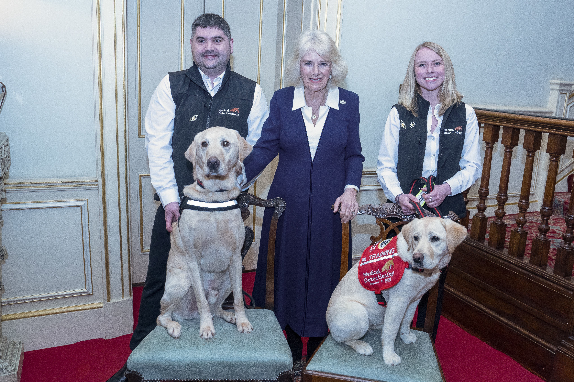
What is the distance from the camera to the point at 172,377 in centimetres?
147

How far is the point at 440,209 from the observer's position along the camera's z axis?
2.01 meters

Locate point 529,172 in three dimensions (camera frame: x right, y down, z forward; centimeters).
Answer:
(144, -11, 246)

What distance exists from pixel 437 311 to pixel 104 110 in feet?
6.95

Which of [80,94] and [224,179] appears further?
[80,94]

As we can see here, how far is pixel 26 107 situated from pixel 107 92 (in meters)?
0.42

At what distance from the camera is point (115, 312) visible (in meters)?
2.64

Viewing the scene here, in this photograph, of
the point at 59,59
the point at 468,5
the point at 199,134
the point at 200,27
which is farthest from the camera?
the point at 468,5

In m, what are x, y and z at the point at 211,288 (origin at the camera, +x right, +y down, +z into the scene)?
(-0.31, 0.40, 1.70)

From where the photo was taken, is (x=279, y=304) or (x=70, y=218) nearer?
(x=279, y=304)

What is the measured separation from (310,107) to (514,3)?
113 inches

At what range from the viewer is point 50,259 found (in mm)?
2457

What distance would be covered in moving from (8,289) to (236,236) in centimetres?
166

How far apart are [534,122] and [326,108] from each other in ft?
4.29

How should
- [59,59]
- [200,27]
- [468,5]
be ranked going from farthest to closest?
[468,5] > [59,59] > [200,27]

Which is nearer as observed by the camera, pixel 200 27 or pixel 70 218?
pixel 200 27

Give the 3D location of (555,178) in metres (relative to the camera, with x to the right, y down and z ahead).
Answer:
(1.48, -0.07, 2.29)

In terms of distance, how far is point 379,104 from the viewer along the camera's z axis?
3203 millimetres

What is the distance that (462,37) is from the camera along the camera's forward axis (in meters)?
3.41

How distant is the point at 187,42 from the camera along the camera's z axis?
9.87 ft

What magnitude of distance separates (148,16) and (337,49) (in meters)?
1.67

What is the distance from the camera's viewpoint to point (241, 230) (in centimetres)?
162

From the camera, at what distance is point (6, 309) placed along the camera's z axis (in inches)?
94.7
